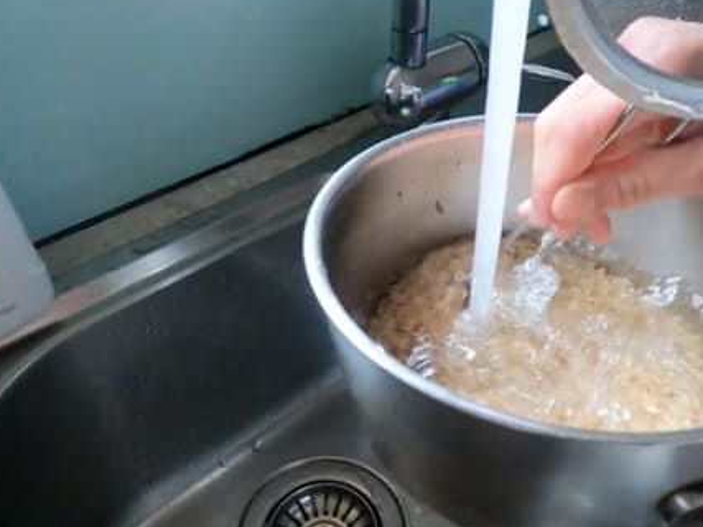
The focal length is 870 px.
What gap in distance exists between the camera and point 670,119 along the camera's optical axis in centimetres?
43

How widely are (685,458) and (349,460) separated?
363 mm

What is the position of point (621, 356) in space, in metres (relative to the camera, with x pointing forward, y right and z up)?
(0.55, 0.17, -0.06)

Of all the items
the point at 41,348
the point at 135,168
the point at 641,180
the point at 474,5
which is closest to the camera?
the point at 641,180

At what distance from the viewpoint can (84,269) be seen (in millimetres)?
636

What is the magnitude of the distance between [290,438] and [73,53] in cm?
34

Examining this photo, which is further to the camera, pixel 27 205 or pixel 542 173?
pixel 27 205

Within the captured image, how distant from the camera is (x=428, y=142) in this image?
0.54 metres

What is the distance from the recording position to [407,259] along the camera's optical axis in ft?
1.94

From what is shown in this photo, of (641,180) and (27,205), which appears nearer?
(641,180)

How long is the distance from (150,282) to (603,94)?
0.34 meters

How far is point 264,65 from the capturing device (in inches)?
27.6

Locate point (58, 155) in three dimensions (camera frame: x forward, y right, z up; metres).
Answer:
(0.63, -0.21, 0.08)

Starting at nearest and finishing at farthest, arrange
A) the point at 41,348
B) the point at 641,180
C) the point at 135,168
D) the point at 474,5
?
the point at 641,180 < the point at 41,348 < the point at 135,168 < the point at 474,5

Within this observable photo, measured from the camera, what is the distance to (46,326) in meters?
0.58

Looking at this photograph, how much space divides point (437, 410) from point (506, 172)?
0.19 metres

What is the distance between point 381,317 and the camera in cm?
57

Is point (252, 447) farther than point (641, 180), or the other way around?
point (252, 447)

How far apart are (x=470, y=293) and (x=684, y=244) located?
0.14 m

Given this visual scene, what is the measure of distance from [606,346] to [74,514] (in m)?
0.38

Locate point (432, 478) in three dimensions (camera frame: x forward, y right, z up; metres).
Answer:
(0.45, 0.04, -0.11)

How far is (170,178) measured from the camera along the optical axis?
2.32ft

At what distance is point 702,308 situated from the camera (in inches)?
21.8
